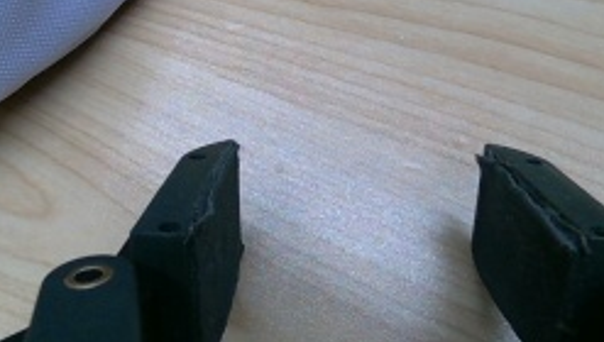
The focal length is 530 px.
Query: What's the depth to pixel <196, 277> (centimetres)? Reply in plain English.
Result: The distance from the camera to pixel <196, 277> is 6.9cm.
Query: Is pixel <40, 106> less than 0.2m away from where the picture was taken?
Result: yes
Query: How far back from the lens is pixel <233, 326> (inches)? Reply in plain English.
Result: Pixel <233, 326> appears at a camera distance of 4.0in.
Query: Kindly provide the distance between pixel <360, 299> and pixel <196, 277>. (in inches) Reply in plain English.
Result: The real-world distance between pixel <360, 299> and pixel <196, 277> is approximately 1.8in.
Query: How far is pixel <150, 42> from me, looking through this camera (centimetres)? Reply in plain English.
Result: The distance between the lens and pixel <150, 42> is 13.8cm.
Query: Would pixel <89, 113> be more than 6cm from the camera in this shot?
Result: yes
